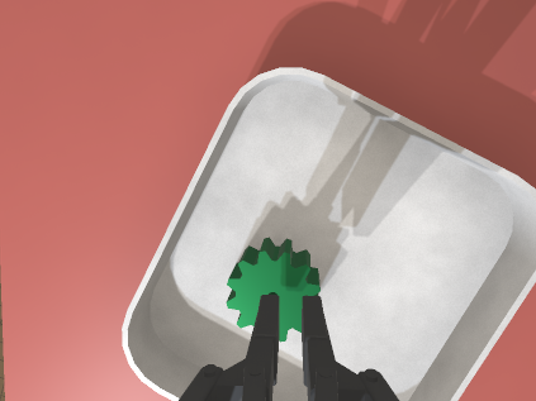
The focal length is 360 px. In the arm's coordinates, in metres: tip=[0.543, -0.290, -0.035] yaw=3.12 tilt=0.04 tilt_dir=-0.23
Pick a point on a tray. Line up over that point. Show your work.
Tray: pixel (370, 238)
Where the gripper would land: (291, 301)
Error right in the picture ≈ 0.044 m
Error up in the picture ≈ 0.028 m
Picture right, in the arm's axes = (cos(yaw), sin(yaw)) = (cos(3.12), sin(3.12)) = (-1.000, 0.022)
Picture up, in the arm's axes = (-sin(yaw), cos(yaw)) = (-0.022, -1.000)
Move = error right * picture right + error up * picture up = 0.044 * (-1.000, 0.022) + 0.028 * (-0.022, -1.000) = (-0.045, -0.027) m
Target = tip + move = (0.543, -0.290) + (-0.045, -0.027) = (0.498, -0.317) m
Distance to move = sqrt((-0.045)^2 + (-0.027)^2) = 0.052 m
Lined up before moving (within 0.02 m)? 0.052 >= 0.02, so no
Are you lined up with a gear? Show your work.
Gear: pixel (273, 278)
Where the gripper would land: (291, 301)
Error right in the picture ≈ -0.010 m
Error up in the picture ≈ 0.012 m
Picture right, in the arm's axes = (cos(yaw), sin(yaw)) = (cos(3.12), sin(3.12)) = (-1.000, 0.022)
Picture up, in the arm's axes = (-sin(yaw), cos(yaw)) = (-0.022, -1.000)
Move = error right * picture right + error up * picture up = -0.010 * (-1.000, 0.022) + 0.012 * (-0.022, -1.000) = (0.010, -0.012) m
Target = tip + move = (0.543, -0.290) + (0.010, -0.012) = (0.553, -0.302) m
Distance to move = sqrt(0.010^2 + (-0.012)^2) = 0.016 m
Lined up (within 0.02 m)? 0.016 < 0.02, so yes
